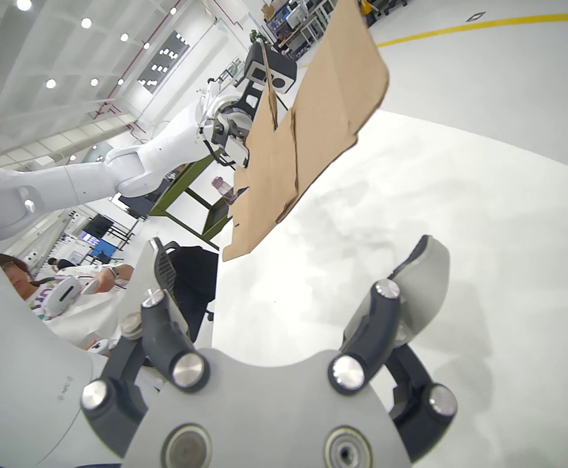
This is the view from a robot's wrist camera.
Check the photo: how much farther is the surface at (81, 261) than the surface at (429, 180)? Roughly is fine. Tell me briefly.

Around 4.25 meters deeper.

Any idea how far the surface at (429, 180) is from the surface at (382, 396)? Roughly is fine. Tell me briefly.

Approximately 0.28 meters.

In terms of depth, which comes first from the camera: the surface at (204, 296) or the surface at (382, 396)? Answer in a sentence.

It looks like the surface at (382, 396) is nearer.

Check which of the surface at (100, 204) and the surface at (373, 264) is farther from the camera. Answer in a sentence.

It's the surface at (100, 204).

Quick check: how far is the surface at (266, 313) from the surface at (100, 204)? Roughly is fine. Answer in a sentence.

My estimate is 6.67 meters.

